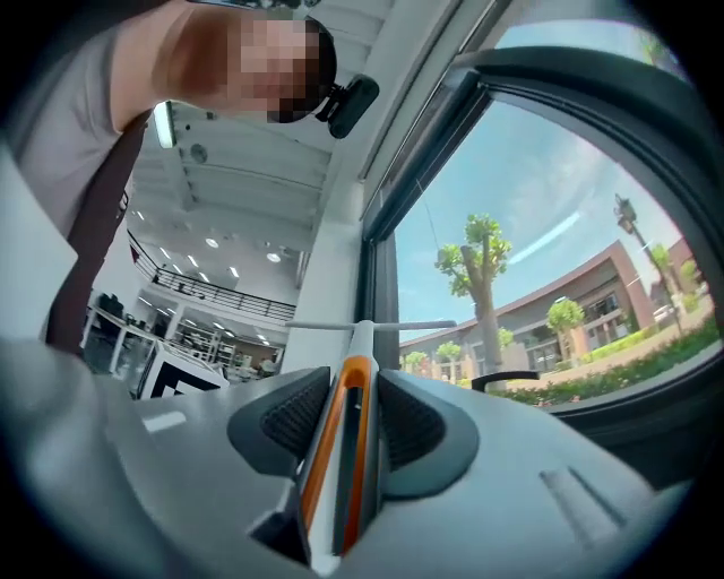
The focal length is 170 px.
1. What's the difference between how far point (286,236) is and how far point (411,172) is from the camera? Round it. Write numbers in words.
one hundred forty-nine centimetres
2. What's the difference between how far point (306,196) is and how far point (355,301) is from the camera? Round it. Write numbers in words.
one hundred centimetres
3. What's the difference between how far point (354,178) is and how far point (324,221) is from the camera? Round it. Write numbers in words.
thirty-three centimetres
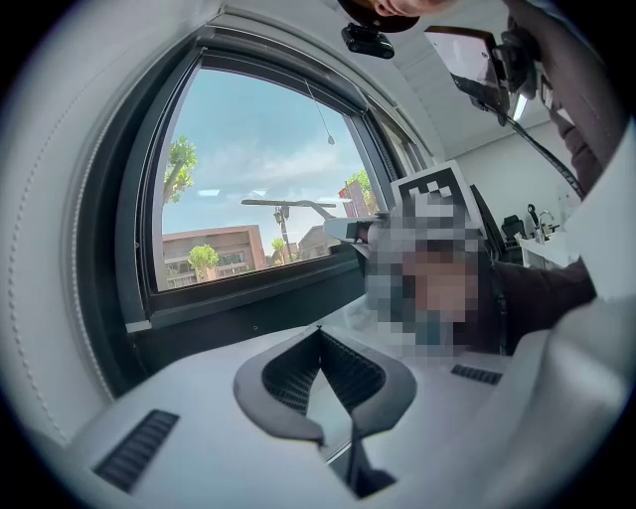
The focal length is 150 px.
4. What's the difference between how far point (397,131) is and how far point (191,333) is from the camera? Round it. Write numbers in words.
one hundred forty-six centimetres
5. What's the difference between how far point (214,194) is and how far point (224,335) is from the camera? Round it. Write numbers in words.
twelve centimetres
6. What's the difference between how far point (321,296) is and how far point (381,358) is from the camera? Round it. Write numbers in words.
twenty centimetres
